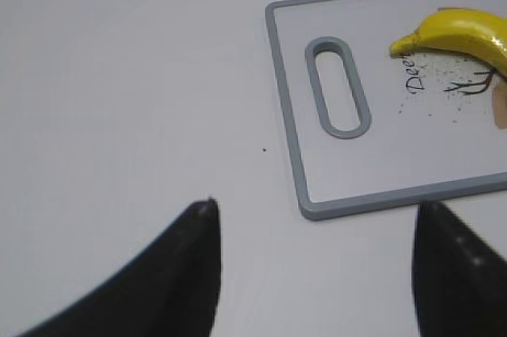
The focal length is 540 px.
The board near x=316, y=180 lies roughly 10.6 inches from the fingertips.
